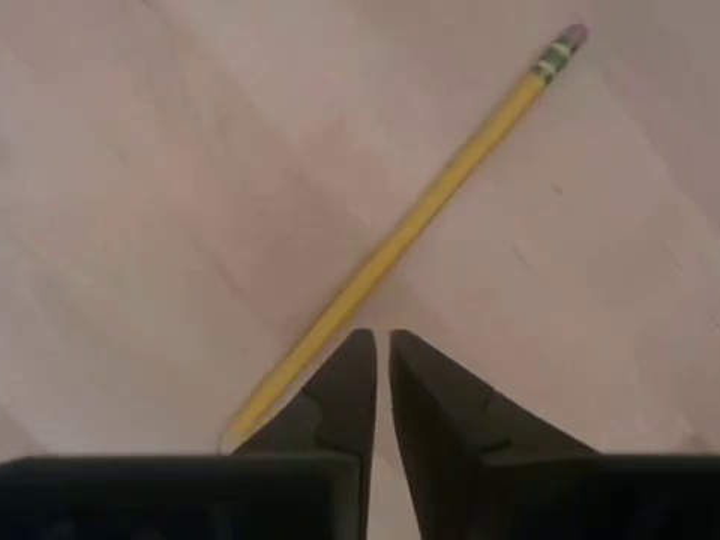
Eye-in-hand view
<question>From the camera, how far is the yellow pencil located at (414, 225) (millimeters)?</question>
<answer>~166 millimeters.</answer>
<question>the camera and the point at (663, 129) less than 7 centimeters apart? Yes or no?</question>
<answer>No.</answer>
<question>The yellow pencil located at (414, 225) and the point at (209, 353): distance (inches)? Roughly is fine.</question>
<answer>~3 inches.</answer>
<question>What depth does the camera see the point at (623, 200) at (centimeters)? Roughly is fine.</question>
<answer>~17 centimeters.</answer>
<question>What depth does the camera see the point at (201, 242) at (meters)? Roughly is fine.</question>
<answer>~0.17 meters.</answer>
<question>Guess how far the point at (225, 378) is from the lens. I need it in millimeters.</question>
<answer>~177 millimeters.</answer>
